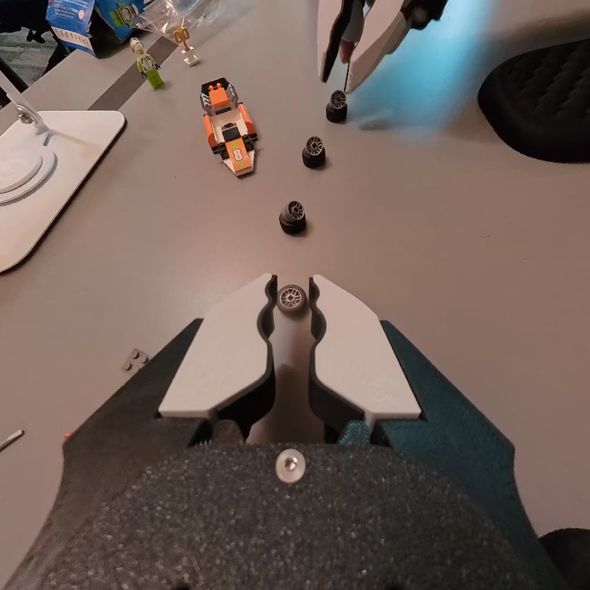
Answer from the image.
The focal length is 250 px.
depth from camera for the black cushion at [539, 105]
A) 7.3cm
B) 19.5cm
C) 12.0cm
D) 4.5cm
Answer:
B
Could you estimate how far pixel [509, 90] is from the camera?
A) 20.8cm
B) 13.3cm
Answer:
A
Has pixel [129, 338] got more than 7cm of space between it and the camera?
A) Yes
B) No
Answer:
A
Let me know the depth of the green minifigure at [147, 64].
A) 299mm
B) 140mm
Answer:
A
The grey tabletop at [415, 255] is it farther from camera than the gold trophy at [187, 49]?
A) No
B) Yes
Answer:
A
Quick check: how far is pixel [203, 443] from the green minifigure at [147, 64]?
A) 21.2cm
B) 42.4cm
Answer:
B
